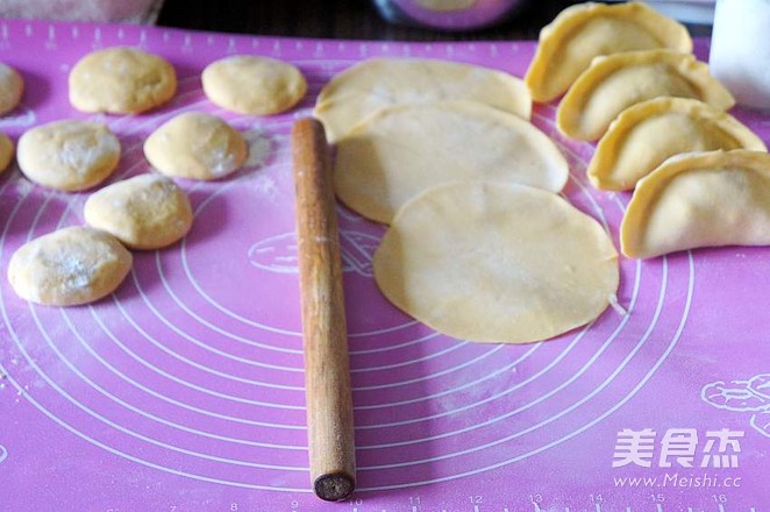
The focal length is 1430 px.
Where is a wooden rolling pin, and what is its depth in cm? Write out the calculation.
Position in the image: (322, 318)
Edges: (308, 119), (336, 499)
Apparent span = √((336 − 308)² + (499 − 119)²) = 381 px
True span ≈ 18.3 cm
Distance = focal length × true span ÷ apparent span = 1430 × 18.3 ÷ 381 = 68.7 cm
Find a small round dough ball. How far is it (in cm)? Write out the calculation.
Position in the image: (69, 267)
Edges: (8, 276), (132, 258)
Apparent span = √((132 − 8)² + (276 − 258)²) = 125 px
True span ≈ 6.2 cm
Distance = focal length × true span ÷ apparent span = 1430 × 6.2 ÷ 125 = 70.9 cm
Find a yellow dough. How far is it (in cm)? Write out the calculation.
Position in the image: (497, 263)
Edges: (376, 251), (618, 275)
Apparent span = √((618 − 376)² + (275 − 251)²) = 243 px
True span ≈ 12.4 cm
Distance = focal length × true span ÷ apparent span = 1430 × 12.4 ÷ 243 = 73.0 cm
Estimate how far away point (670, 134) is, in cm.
76.4
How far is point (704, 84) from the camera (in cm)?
81.0
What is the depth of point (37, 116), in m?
0.806
